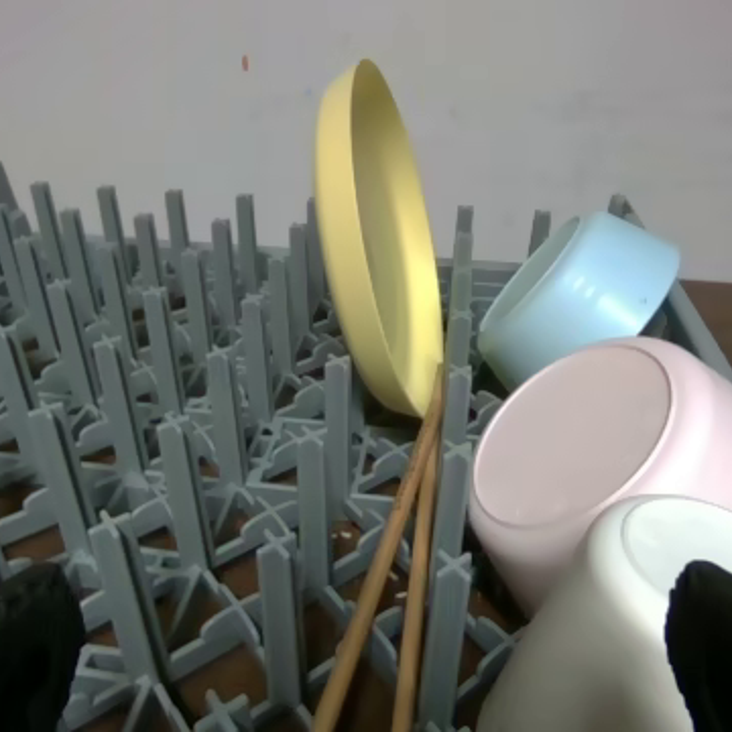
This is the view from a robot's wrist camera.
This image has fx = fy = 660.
how far is the hand from the cup near x=584, y=295 at the finger tips 245mm
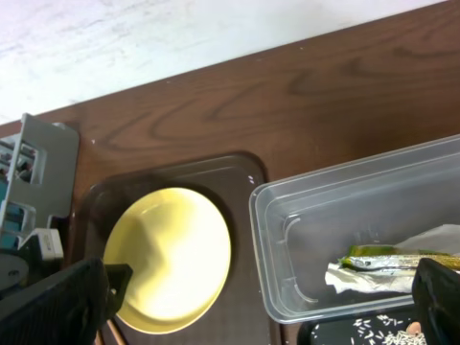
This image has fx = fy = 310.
how far is the hand from the green packet near x=368, y=258 at the finger tips 268mm
